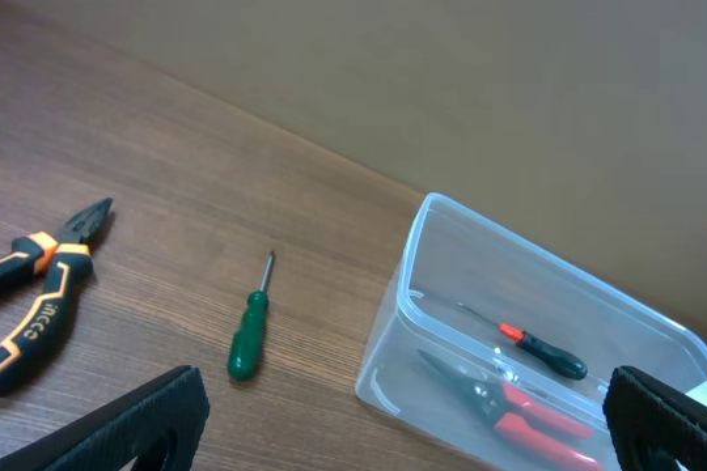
**Question:** Suppose the screwdriver at pixel x=246, y=346 gets towed away from the pliers at pixel x=49, y=253. Which side of the screwdriver at pixel x=246, y=346 is at the back, right or left?
**Answer:** left

**Question:** Turn this picture upside down. Is the pliers at pixel x=49, y=253 then on the left or right of the screwdriver at pixel x=246, y=346?
**Answer:** right

